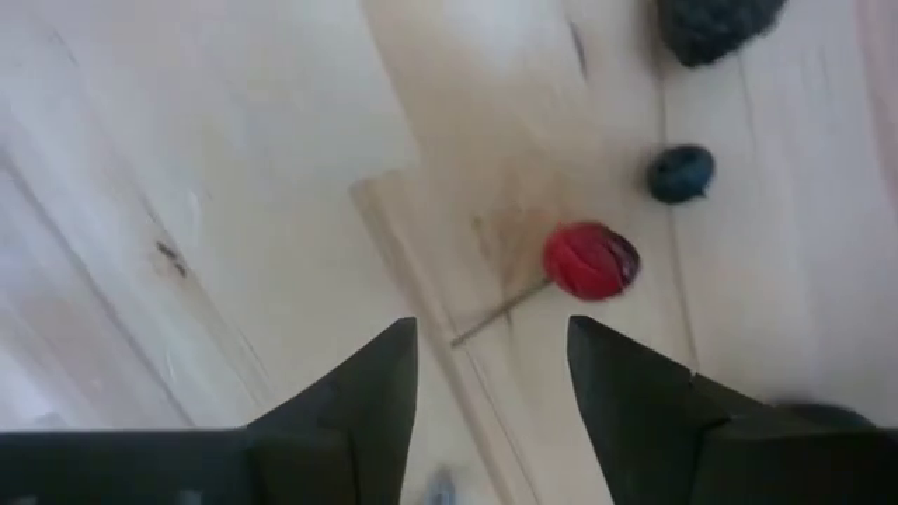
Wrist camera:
(1) Should the dark round fruit seen at (681, 170) go down or up in the frame in order to reach the dark berry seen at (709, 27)?
[A] up
[B] down
Solution: A
(2) Quick one: left or right to back the gripper off from the dark round fruit seen at (681, 170)?
[A] left
[B] right
Solution: A
(3) Does the dark berry sit left of your fingertips?
[A] No
[B] Yes
Solution: A
